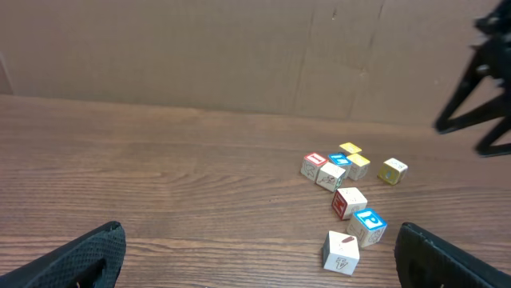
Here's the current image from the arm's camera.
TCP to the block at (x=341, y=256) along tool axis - 11.6 cm
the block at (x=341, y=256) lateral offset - 8.7 cm to the right
